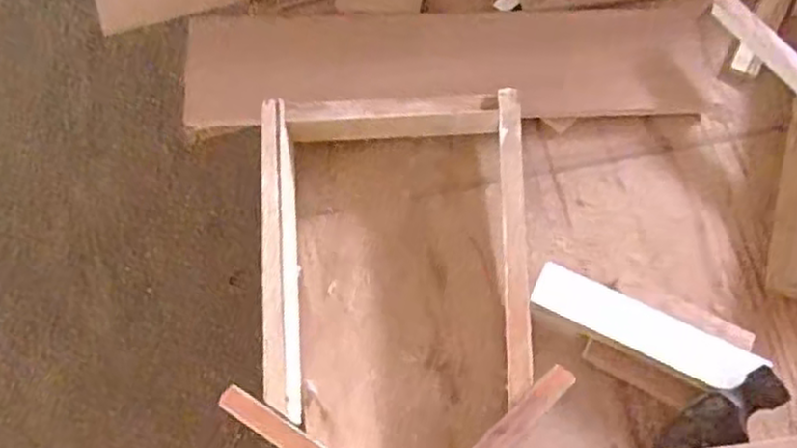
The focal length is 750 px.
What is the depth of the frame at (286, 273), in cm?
60.9
